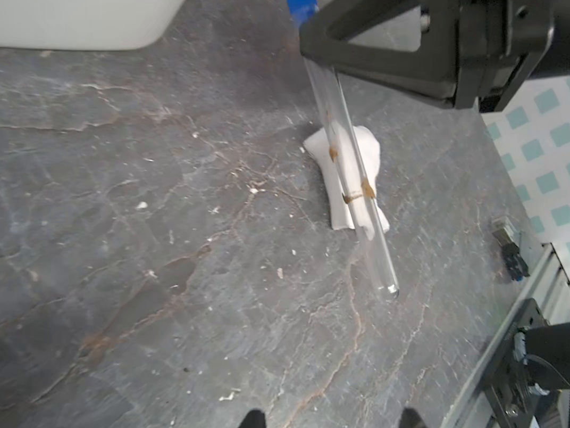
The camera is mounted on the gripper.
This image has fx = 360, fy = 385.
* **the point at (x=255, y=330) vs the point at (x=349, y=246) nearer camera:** point at (x=255, y=330)
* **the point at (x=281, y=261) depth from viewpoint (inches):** 9.2
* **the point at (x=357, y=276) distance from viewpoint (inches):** 10.7
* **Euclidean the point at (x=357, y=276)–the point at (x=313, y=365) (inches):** 3.0
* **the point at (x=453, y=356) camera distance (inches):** 12.1
